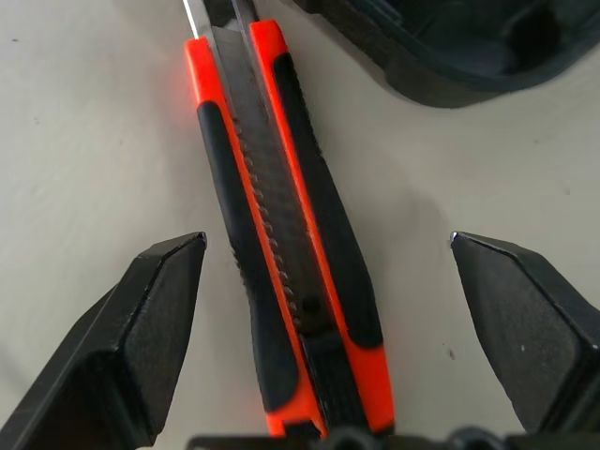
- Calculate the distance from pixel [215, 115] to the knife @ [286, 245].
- 4 cm
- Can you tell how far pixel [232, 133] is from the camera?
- 10 cm
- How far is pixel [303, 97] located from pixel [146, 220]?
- 6 cm
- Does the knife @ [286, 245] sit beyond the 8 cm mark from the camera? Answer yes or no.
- yes
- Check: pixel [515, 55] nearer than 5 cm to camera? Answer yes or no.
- no
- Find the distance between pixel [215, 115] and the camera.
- 10 cm
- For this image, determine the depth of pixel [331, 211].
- 10 cm
